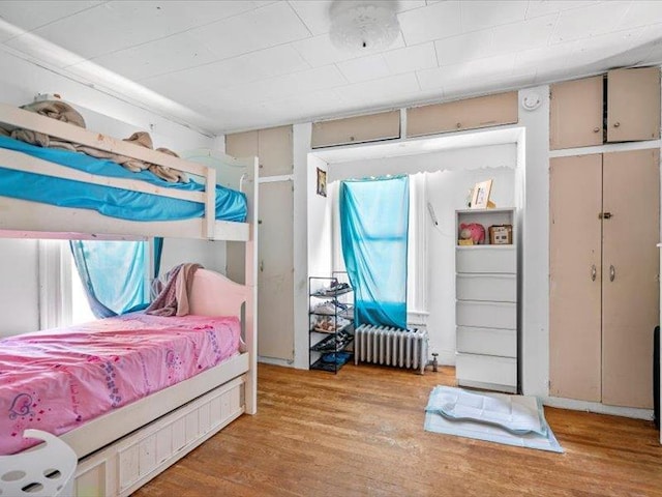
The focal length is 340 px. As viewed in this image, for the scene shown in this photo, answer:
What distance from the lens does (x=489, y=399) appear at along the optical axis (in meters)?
2.80

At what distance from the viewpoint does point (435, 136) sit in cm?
315

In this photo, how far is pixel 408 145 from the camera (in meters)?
3.37

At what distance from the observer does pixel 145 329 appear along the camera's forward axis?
7.61 ft

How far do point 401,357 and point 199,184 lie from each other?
101 inches

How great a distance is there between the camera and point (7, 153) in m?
1.30

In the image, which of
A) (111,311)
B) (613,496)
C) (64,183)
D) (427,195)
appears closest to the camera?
(64,183)

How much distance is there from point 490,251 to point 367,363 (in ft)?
5.76

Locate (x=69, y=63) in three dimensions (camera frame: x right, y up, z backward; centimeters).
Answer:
(-189, 133, -248)

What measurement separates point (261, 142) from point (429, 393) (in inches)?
122

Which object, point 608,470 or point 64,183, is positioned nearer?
point 64,183

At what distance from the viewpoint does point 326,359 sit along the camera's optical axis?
12.5 ft

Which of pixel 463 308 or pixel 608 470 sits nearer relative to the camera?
pixel 608 470

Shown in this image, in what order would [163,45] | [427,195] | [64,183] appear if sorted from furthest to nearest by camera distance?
[427,195]
[163,45]
[64,183]

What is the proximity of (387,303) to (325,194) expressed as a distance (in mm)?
1452

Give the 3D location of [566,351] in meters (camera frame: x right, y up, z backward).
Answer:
(1.89, -0.83, -2.76)

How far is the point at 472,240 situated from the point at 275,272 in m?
2.06

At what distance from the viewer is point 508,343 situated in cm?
298

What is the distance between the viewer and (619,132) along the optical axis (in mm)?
2574

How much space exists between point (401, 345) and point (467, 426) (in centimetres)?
115

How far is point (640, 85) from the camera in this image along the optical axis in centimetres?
254

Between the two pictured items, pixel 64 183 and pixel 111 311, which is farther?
pixel 111 311

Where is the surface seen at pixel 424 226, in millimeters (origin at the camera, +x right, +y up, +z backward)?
(1024, 243, -3758)
